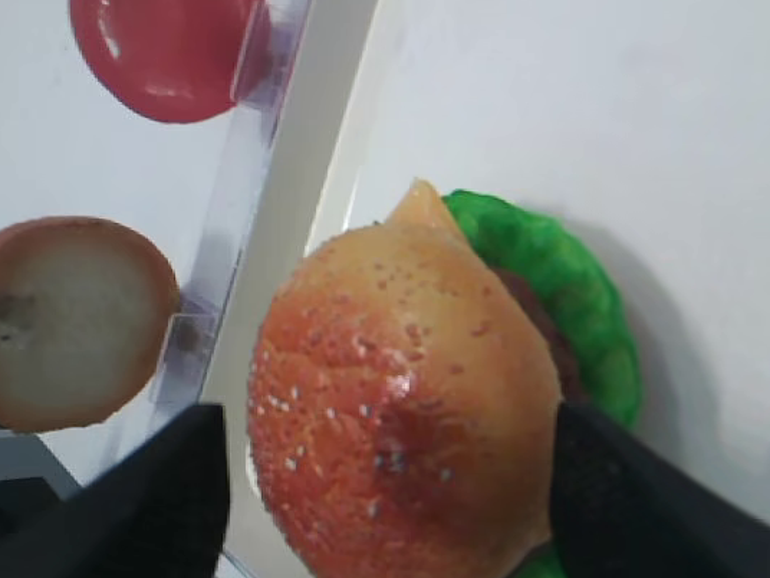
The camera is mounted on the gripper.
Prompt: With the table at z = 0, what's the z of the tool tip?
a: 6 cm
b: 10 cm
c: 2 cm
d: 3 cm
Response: b

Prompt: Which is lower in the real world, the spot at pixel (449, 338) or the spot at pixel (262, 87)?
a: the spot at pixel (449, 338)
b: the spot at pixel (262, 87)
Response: b

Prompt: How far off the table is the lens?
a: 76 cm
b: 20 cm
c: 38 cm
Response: b

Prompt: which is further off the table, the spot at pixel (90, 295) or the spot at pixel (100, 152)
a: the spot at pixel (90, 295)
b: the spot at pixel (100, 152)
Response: a

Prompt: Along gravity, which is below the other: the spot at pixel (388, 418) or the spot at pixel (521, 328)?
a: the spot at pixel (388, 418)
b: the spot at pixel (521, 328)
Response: b

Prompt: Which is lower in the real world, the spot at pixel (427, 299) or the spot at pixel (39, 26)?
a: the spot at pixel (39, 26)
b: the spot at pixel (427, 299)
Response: a

